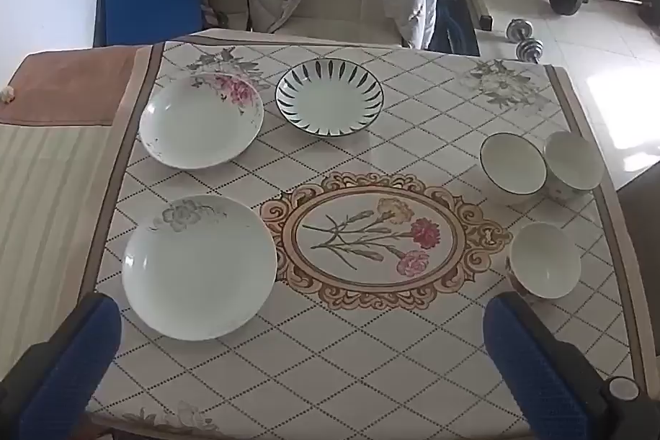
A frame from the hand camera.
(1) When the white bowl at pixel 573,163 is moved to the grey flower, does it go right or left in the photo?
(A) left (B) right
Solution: A
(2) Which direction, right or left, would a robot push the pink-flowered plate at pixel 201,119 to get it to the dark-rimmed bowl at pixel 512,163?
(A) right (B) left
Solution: A
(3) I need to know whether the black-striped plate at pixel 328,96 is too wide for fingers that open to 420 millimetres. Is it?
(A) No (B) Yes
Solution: A
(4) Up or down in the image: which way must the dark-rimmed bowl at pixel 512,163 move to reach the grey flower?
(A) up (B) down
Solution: B
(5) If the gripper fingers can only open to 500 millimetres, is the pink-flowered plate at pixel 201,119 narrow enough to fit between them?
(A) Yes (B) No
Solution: A
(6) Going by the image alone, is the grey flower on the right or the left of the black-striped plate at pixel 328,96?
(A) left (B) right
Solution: A
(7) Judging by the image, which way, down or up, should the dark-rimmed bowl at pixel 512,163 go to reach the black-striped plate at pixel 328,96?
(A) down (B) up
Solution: B
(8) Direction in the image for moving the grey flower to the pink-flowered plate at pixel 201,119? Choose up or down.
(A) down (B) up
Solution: B
